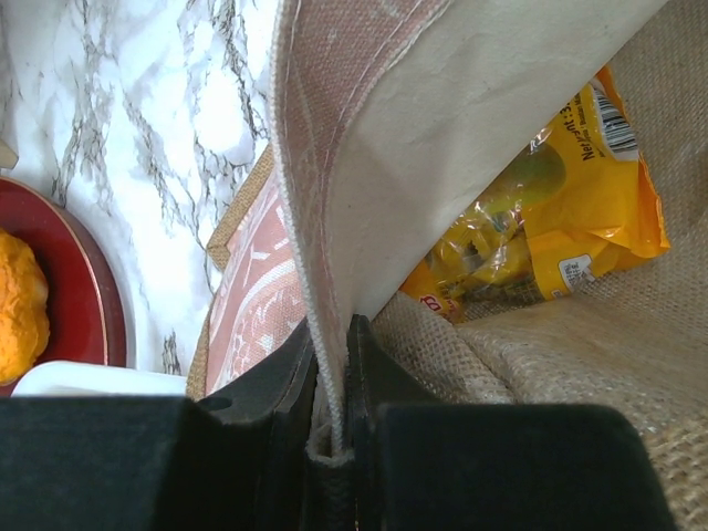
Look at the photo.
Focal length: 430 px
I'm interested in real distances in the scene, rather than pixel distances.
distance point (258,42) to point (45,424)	344 millimetres.
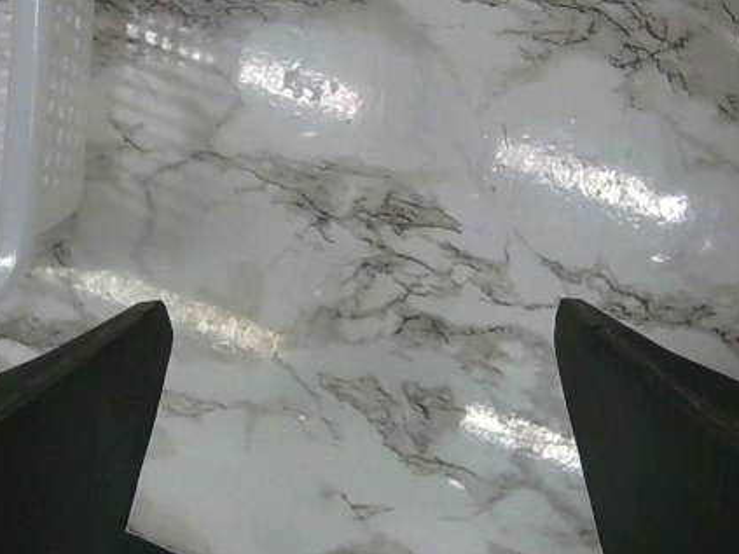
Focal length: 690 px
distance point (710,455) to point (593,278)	252 millimetres.
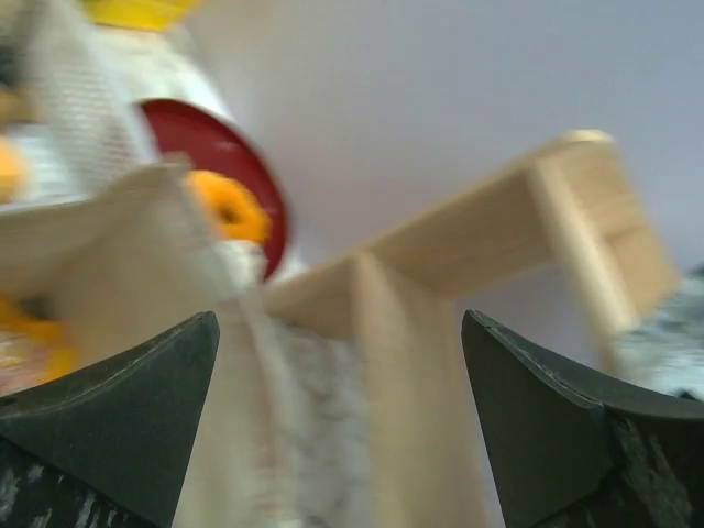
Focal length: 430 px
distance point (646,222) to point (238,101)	630 millimetres.
